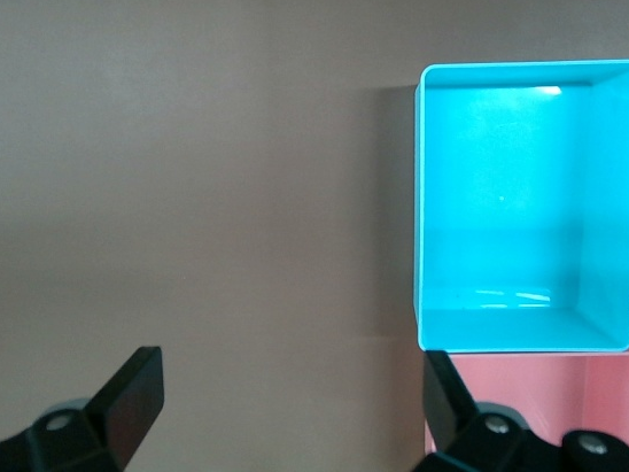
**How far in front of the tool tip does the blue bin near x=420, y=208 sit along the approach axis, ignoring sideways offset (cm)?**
32.4 centimeters

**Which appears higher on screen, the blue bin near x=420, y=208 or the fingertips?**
the blue bin near x=420, y=208

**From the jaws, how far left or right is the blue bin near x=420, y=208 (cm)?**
11.7 centimeters to the right

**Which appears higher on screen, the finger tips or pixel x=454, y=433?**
the finger tips

